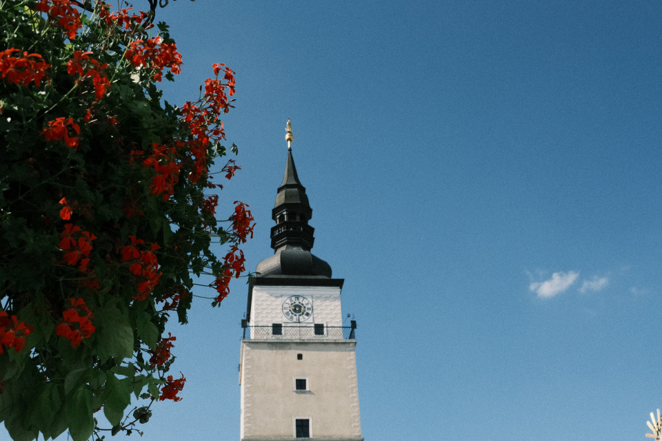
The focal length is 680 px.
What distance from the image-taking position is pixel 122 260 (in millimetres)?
2457

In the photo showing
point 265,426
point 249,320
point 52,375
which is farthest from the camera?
point 249,320

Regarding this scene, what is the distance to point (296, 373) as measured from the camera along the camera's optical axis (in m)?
32.9

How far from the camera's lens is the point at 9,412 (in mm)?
2291

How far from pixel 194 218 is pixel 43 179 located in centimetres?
70

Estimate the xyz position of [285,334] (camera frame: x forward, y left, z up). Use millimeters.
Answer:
(34031, 2292, -5703)

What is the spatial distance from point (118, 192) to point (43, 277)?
1.29ft

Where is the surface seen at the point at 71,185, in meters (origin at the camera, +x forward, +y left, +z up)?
(2.35, 0.90, 0.12)

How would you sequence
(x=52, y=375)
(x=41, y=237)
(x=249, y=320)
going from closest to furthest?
(x=41, y=237), (x=52, y=375), (x=249, y=320)

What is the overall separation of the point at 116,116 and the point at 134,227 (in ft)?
1.32

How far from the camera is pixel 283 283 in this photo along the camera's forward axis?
3522 centimetres

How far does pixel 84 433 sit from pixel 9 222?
28.9 inches

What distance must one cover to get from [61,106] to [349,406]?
31.3 metres

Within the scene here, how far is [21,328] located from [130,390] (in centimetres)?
44

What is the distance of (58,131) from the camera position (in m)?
2.15

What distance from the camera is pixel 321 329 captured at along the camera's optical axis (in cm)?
3438

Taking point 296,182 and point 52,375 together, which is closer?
point 52,375

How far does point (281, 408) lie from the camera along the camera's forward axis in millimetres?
31969

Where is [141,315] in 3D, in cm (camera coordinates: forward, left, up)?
(259, 72, -36)

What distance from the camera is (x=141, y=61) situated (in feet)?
8.63

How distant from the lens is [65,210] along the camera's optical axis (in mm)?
2127

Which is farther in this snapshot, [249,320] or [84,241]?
[249,320]

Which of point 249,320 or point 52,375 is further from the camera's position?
point 249,320
